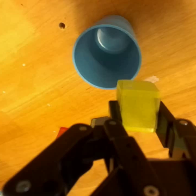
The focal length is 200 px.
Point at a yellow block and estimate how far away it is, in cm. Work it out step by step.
Pixel: (138, 109)
Opposite edges: (119, 104), (159, 107)
Size in pixels = sqrt((159 - 119)**2 + (107 - 104)**2) = 40 px
Real size ~ 3.1 cm
Depth = focal length * real size / size in pixels = 200 * 3.1 / 40 = 15.5 cm
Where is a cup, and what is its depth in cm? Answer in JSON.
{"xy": [104, 68], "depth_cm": 27.3}
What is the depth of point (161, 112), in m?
0.149
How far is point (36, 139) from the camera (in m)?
0.454
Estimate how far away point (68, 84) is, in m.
0.352
